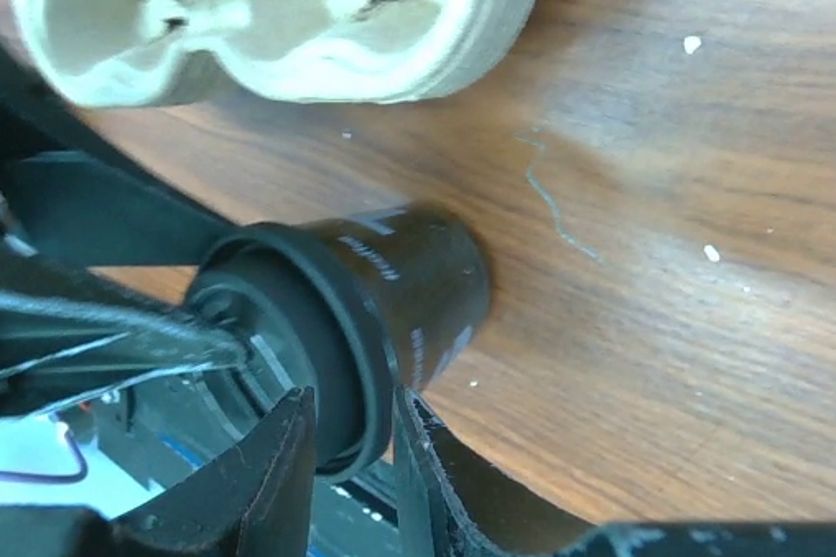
> Along the viewing direction, how far away is the cup at (427,287) in m? Just the number.
0.22
